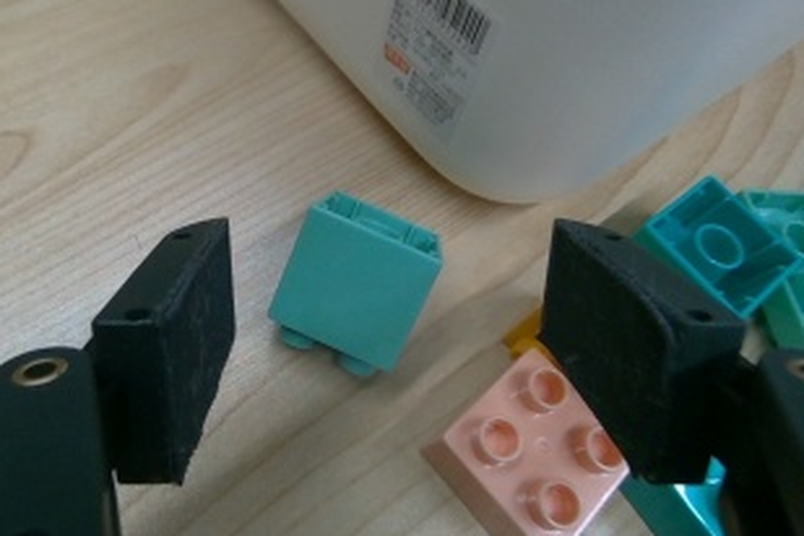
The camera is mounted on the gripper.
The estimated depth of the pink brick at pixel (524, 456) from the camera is 11.7 cm.
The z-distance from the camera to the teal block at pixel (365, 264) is 12.4 cm.
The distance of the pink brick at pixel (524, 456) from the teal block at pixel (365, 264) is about 5.2 cm.
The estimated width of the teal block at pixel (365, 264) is 3.0 cm.
